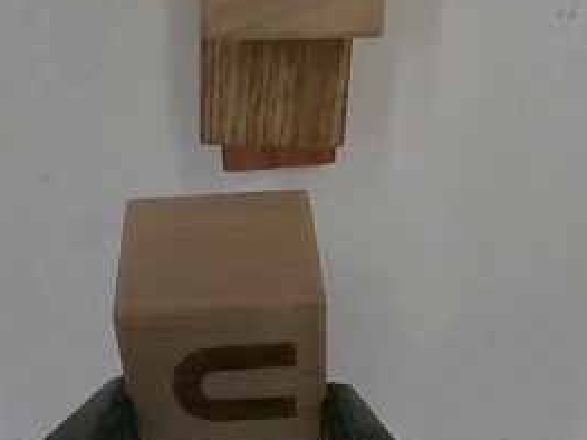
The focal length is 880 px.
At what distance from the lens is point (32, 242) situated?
0.250m

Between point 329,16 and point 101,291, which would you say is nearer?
point 329,16

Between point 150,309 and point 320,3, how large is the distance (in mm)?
55

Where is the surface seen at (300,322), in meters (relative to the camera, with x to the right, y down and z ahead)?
(0.001, 0.015, 0.130)

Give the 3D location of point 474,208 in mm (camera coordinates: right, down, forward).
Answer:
(52, -3, 257)

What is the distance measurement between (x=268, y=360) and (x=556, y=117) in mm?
147

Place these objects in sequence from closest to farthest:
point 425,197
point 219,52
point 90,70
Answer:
point 219,52 < point 90,70 < point 425,197

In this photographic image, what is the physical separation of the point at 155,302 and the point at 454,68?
0.455 ft

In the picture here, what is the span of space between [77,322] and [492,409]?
13.6 cm

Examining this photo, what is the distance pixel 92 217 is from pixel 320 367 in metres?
0.131

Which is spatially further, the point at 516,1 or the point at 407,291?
the point at 407,291

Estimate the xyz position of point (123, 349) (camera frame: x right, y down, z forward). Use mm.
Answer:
(-26, 20, 130)

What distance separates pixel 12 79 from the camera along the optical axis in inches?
9.11

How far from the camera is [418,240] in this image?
0.259 m

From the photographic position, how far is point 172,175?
0.245 meters

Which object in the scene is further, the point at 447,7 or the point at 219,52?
the point at 447,7

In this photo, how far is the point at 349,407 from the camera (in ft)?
0.412

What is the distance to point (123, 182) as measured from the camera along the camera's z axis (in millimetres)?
245

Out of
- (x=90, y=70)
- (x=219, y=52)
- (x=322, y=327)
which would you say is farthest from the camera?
(x=90, y=70)

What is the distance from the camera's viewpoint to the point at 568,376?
0.282 m

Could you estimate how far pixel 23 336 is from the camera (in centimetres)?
26.1

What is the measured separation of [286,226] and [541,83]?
0.132m

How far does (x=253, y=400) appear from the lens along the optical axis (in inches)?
5.37
